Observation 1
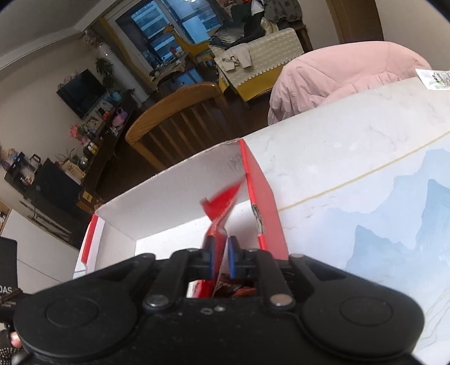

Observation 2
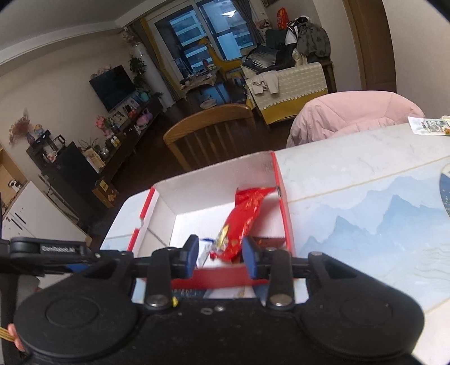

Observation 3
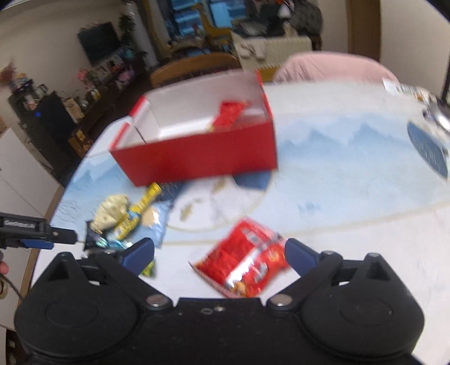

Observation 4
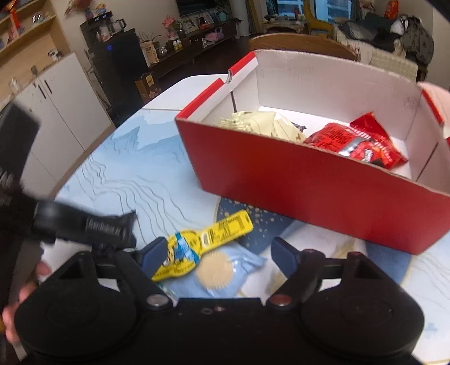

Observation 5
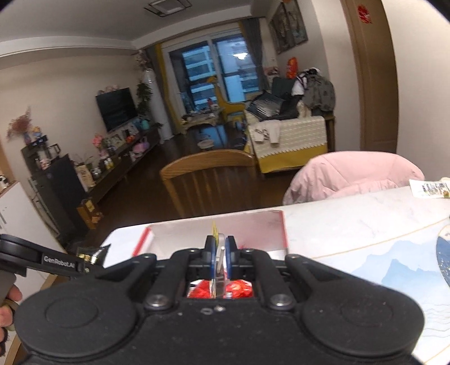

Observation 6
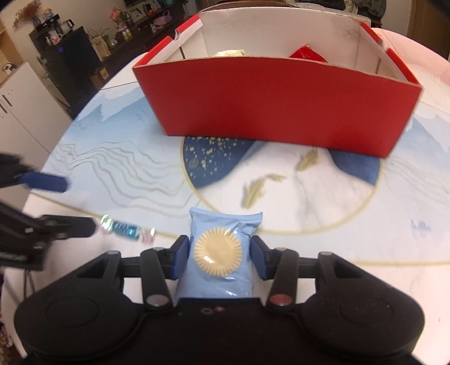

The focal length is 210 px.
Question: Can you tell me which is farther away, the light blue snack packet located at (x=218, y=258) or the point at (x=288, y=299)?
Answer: the light blue snack packet located at (x=218, y=258)

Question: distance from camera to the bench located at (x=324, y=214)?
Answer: about 0.6 feet

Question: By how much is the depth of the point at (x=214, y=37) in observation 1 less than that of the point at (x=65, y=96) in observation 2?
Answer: 1.0 feet

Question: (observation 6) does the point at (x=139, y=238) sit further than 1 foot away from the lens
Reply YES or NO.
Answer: NO

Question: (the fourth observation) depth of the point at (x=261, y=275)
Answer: about 0.6 feet

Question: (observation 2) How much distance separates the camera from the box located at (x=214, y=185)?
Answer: about 1.5 feet

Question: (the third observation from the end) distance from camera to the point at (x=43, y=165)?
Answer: about 4.4 feet

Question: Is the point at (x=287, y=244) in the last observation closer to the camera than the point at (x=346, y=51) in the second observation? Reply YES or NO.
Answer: YES

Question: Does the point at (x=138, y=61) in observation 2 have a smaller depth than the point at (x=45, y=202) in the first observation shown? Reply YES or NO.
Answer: NO

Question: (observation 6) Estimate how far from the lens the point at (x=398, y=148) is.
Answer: about 0.6 feet

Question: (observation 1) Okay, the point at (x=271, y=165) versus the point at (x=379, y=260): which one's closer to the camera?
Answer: the point at (x=379, y=260)

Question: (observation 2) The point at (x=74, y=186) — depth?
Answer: about 6.3 feet

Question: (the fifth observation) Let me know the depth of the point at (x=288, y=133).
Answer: about 5.7 feet

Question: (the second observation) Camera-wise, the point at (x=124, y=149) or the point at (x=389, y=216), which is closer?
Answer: the point at (x=389, y=216)

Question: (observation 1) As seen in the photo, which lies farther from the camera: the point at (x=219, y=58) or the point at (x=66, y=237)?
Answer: the point at (x=66, y=237)

